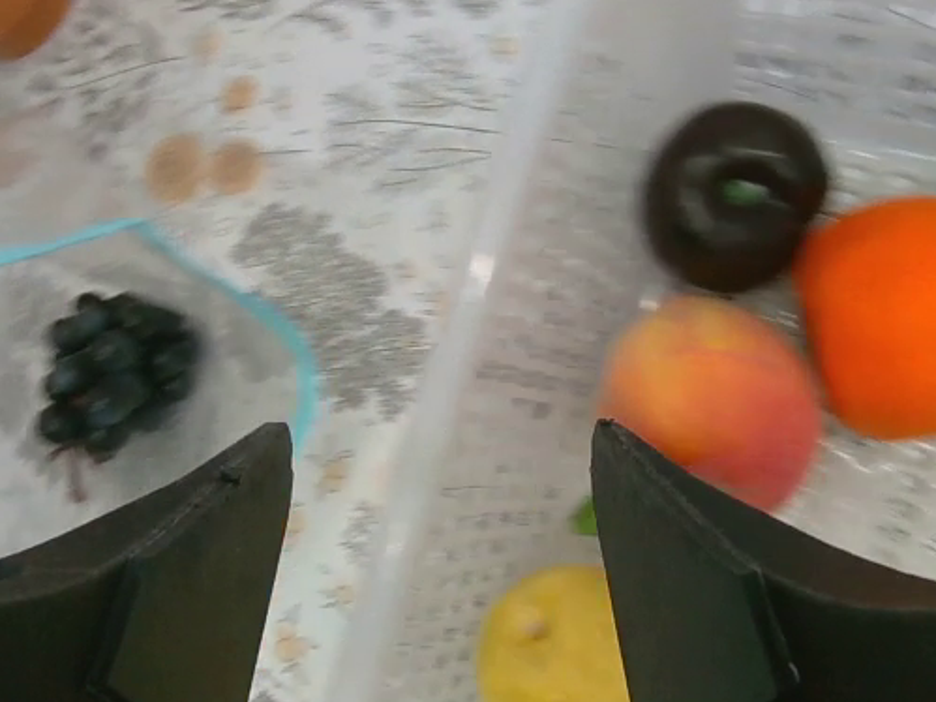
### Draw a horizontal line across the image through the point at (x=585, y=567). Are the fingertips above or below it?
above

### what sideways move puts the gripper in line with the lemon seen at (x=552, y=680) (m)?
right 0.034 m

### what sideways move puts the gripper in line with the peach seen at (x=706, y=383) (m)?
right 0.077 m

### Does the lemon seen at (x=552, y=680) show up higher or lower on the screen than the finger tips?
lower

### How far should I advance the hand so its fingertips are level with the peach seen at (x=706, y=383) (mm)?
around 49 mm

